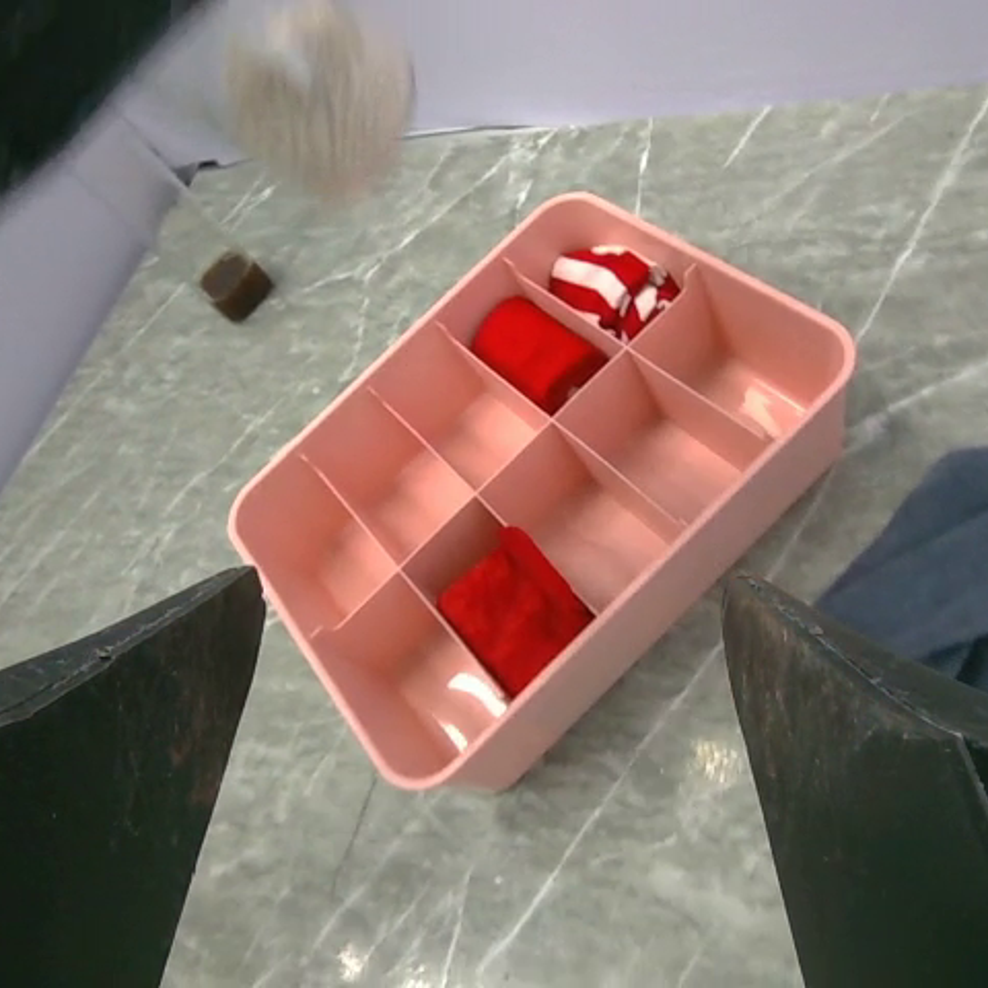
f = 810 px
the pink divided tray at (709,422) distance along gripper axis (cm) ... 22.8
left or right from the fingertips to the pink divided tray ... right
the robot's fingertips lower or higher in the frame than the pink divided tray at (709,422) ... lower
